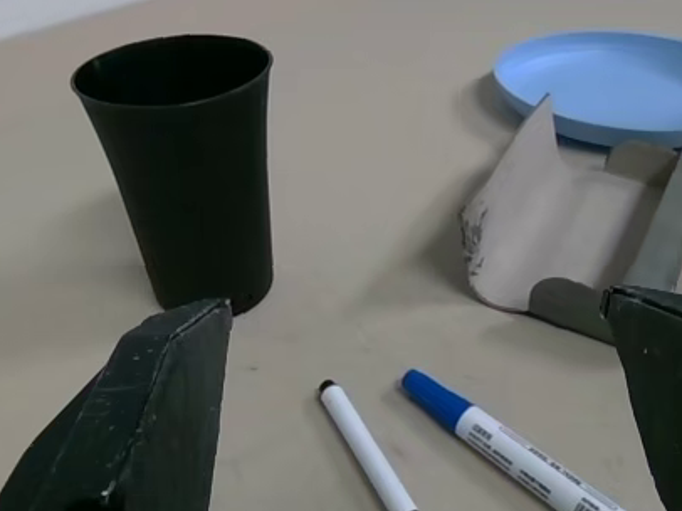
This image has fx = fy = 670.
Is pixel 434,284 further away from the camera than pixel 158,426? yes
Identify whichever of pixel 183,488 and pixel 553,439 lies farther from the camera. Farther: pixel 553,439
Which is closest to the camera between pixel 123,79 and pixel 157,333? It looks like pixel 157,333 is nearer.
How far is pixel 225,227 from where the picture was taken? Close to 276 mm.
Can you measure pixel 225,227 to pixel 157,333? roughly 198 mm
